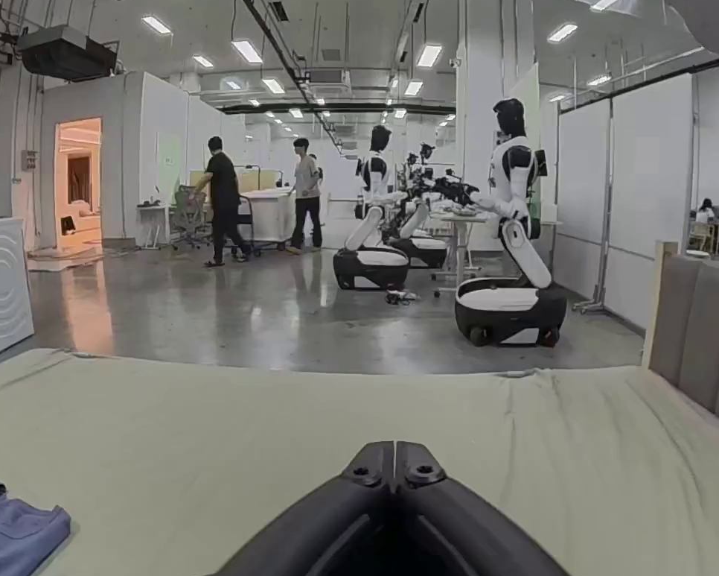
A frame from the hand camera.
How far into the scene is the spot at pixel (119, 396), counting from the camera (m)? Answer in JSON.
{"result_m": 0.94}
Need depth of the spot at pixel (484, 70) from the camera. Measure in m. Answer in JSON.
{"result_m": 5.46}
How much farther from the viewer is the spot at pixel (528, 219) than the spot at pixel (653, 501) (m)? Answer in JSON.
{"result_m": 1.98}
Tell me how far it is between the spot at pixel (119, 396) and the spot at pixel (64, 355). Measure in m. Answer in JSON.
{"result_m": 0.41}
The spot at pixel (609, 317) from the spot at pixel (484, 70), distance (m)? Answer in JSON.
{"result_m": 4.23}
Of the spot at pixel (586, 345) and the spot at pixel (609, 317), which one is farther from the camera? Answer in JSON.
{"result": "spot at pixel (609, 317)"}
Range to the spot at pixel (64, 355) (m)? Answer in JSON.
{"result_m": 1.16}
